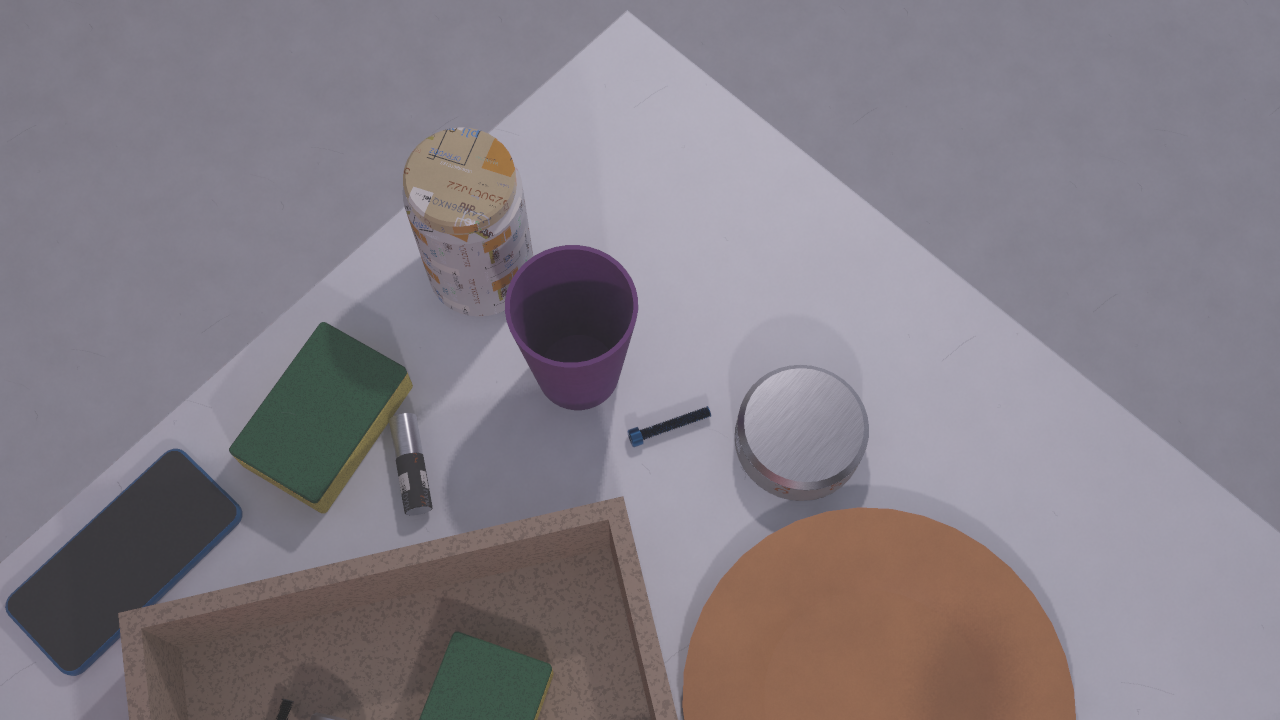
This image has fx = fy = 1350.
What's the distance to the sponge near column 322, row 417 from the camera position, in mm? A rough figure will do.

Depth: 868 mm.

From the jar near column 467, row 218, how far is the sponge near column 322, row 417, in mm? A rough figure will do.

I'd say 171 mm.

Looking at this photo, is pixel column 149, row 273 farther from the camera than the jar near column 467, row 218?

Yep.

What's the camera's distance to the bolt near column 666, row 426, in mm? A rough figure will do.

Looks like 891 mm.

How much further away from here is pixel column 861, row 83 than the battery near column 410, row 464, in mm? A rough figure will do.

by 852 mm

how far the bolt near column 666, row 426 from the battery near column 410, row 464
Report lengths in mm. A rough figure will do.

Best guess: 169 mm.

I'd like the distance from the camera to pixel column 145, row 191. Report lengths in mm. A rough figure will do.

Around 1660 mm.

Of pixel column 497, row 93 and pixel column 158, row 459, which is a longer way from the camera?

Pixel column 497, row 93, it's more distant.

